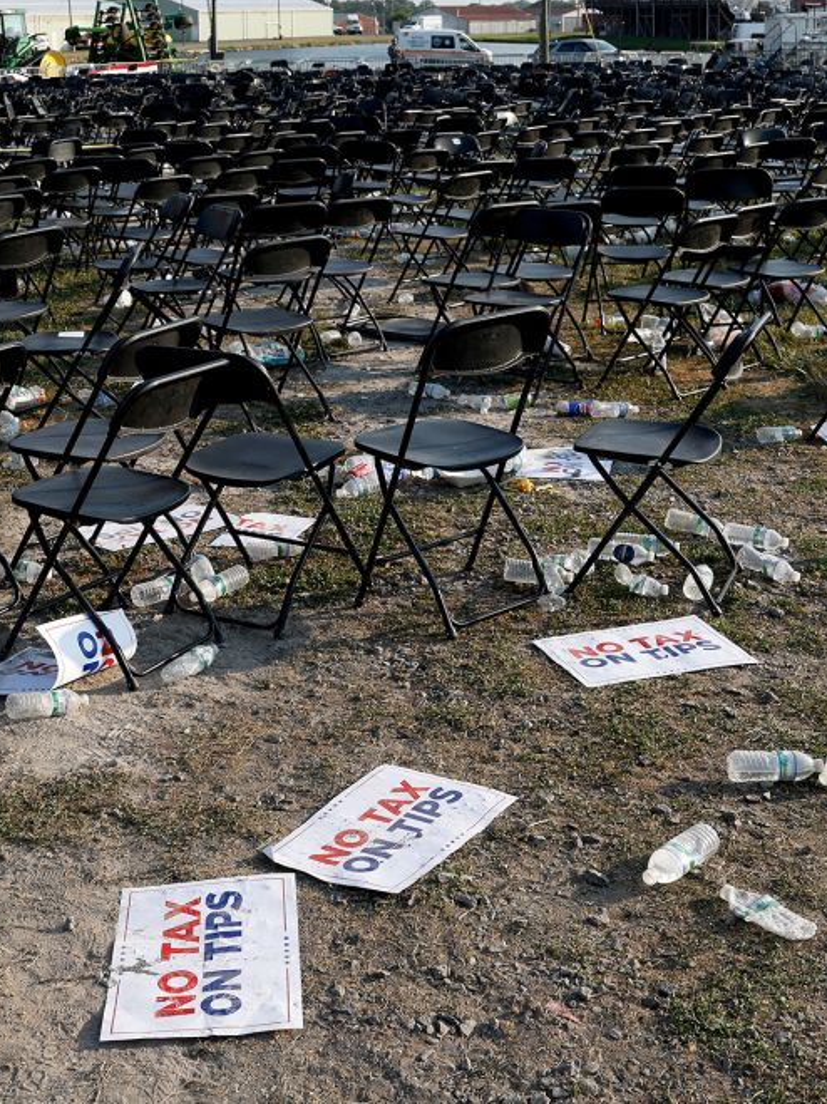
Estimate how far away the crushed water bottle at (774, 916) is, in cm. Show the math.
Endpoints: (720, 891), (815, 934)
Actual size ~ 20.8 cm
Size in pixels = sqrt((815 - 720)**2 + (934 - 891)**2) = 104 px
Focal length ~ 1540 px
Distance from the camera = focal length * actual size / size in pixels = 1540 * 20.8 / 104 = 308.0 cm
